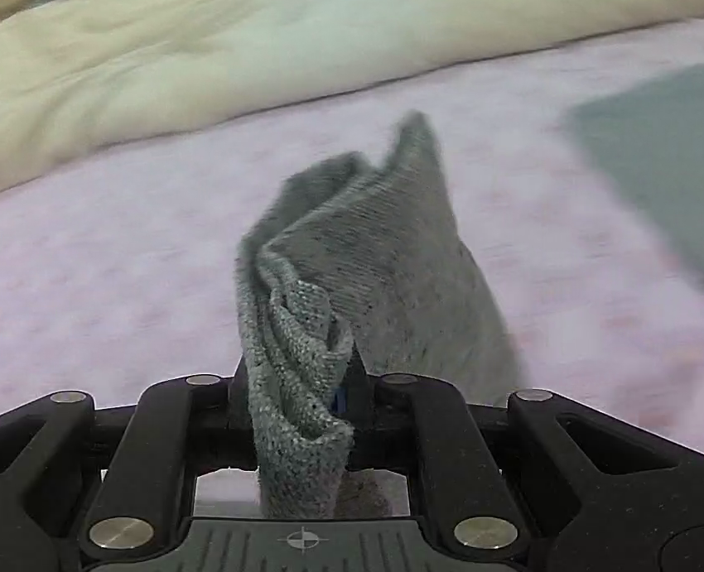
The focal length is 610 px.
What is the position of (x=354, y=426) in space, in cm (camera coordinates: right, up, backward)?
(0.1, -2.2, -9.5)

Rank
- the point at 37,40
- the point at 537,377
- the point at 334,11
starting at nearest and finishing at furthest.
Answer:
the point at 537,377 → the point at 334,11 → the point at 37,40

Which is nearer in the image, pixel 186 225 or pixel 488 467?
pixel 488 467

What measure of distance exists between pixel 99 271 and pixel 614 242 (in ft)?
1.613

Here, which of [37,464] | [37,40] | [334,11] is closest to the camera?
[37,464]

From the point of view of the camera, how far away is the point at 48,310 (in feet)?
1.938

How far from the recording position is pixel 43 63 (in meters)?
1.130

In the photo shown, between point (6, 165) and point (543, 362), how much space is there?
88.3cm

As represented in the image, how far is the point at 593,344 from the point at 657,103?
254 mm

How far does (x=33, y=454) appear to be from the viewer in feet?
0.229

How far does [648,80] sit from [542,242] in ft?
0.715

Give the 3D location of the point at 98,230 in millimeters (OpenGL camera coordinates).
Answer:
(-295, 61, -683)

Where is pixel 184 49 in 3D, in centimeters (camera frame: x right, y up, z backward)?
(-25.4, 35.9, -87.7)

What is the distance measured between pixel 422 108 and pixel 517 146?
0.476 feet

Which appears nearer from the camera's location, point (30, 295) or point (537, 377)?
point (537, 377)

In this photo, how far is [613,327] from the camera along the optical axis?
0.361 m

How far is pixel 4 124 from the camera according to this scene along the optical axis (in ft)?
2.898

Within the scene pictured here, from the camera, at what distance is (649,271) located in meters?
0.378

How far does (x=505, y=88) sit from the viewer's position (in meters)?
0.614

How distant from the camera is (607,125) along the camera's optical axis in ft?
1.584

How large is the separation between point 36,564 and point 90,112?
0.937 metres

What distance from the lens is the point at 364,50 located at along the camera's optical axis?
703 millimetres

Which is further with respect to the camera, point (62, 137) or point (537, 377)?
point (62, 137)
